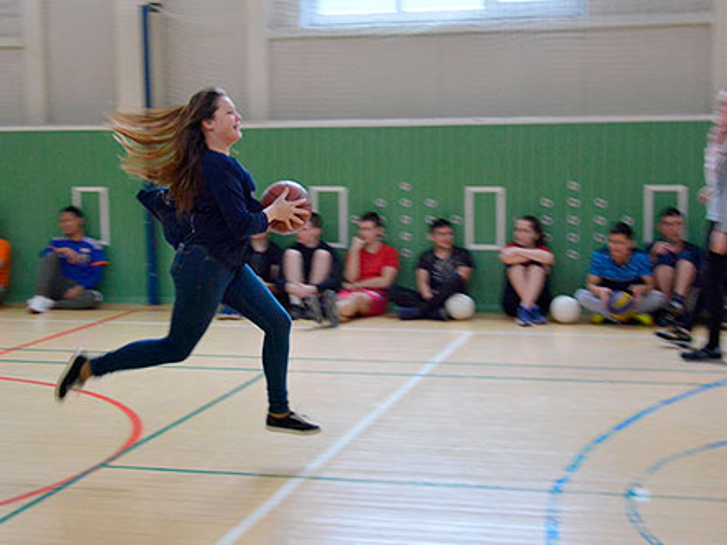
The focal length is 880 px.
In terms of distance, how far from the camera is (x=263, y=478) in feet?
12.1

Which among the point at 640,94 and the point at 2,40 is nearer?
the point at 640,94

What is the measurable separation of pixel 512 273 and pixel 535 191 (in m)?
0.91

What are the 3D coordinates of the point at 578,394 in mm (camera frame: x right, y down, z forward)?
(1241, 706, 5042)

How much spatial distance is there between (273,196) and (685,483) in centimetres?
229

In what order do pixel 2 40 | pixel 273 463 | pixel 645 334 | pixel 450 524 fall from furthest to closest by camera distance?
pixel 2 40, pixel 645 334, pixel 273 463, pixel 450 524

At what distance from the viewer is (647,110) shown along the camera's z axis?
8.50m

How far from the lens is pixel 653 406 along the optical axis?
4.72 metres

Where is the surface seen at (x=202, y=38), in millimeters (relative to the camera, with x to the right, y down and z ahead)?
(-1735, -2529, 9629)

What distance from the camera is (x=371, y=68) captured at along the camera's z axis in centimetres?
923

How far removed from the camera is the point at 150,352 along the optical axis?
395cm

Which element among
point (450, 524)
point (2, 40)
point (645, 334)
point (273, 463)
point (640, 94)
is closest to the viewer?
point (450, 524)

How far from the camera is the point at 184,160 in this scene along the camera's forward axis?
375 centimetres

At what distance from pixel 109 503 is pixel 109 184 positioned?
6627 millimetres

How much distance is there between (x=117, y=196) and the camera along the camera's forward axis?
31.3 feet

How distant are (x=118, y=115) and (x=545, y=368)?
10.6 feet

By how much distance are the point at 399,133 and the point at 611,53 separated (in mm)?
2217

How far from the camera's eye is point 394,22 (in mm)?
9167

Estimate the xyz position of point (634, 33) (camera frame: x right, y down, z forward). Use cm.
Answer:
(263, -232, 847)

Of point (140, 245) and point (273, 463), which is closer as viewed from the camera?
point (273, 463)

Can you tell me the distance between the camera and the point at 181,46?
972 cm

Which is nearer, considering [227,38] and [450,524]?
[450,524]

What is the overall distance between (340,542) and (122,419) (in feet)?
6.93
